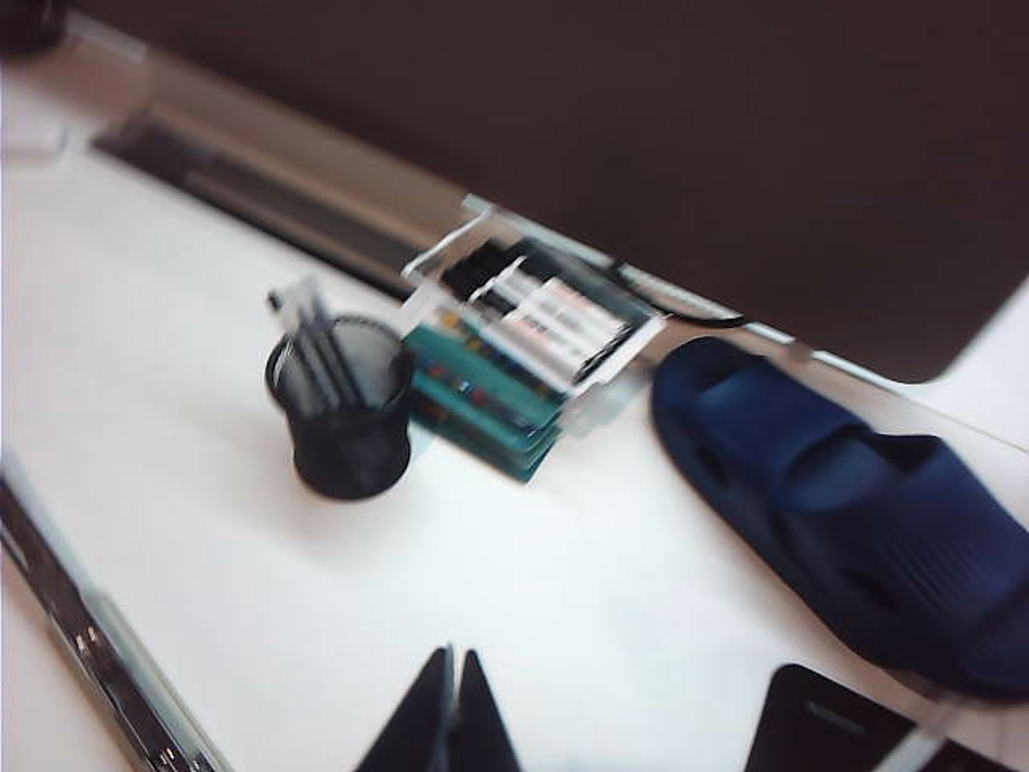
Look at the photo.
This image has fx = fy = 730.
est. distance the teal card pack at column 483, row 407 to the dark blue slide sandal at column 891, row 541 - 0.277 metres
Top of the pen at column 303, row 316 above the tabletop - 0.120 metres
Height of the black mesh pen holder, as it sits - 0.096 metres
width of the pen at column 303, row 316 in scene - 0.028 metres
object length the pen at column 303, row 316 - 0.082 metres
